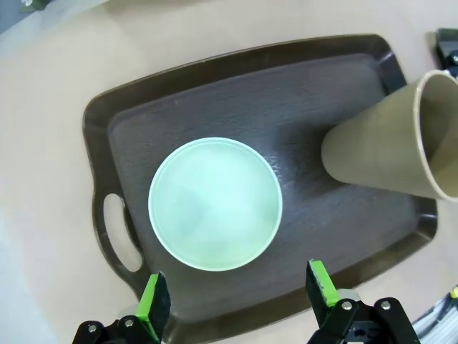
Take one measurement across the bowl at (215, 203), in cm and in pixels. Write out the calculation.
True size ~ 12.9 cm
Edges: (215, 137), (215, 271)
Size in the image = 271 - 137 = 134 px
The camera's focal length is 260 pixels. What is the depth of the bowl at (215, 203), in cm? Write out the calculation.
Depth = focal length * true size / size in the image = 260 * 12.9 / 134 = 25.0 cm
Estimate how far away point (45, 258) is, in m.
0.24
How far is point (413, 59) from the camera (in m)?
0.33
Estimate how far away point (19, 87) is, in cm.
23.5
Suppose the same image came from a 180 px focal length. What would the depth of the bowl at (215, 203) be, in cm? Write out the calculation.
Depth = focal length * true size / size in the image = 180 * 12.9 / 134 = 17.3 cm
